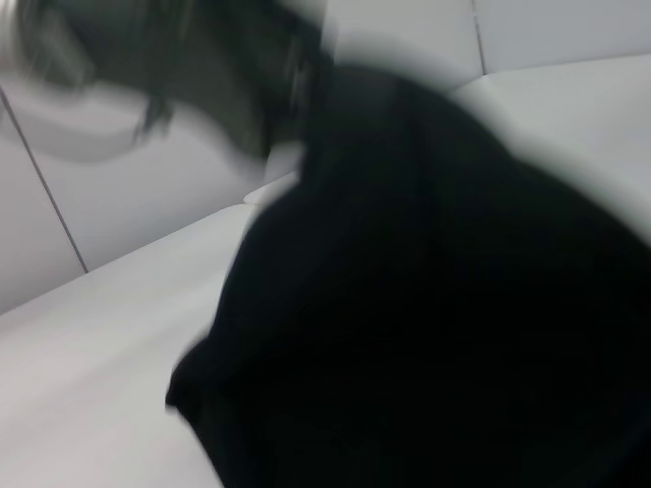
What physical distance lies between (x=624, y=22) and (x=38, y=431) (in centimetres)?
95.2

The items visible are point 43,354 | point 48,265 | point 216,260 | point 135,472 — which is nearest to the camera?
point 135,472

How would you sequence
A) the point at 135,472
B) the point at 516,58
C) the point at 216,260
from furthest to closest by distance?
the point at 516,58 > the point at 216,260 > the point at 135,472

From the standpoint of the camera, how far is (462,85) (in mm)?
1140

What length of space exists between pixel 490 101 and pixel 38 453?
31.77 inches

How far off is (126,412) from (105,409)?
0.02 meters

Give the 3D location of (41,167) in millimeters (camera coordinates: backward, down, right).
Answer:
(-754, -94, -352)

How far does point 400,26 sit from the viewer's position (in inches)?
40.87

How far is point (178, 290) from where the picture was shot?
23.99 inches

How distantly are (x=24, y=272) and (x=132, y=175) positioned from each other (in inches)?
7.03

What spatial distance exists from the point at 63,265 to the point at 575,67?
829 mm

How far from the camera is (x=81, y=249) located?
0.79 metres

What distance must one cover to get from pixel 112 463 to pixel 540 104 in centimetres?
72.8

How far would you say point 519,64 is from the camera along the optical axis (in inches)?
43.57

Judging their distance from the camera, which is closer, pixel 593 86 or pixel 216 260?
pixel 216 260

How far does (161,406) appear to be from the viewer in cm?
42.0

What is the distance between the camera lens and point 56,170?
2.506ft

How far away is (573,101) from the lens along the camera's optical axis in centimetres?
83.0

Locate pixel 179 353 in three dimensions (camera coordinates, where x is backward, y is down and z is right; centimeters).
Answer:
(-48.3, 8.5, -11.9)

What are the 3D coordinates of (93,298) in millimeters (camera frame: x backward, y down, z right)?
(-659, 57, -254)

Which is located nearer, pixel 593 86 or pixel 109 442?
pixel 109 442

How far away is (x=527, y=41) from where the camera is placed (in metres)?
1.07

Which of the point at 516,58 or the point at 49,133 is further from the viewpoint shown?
the point at 516,58
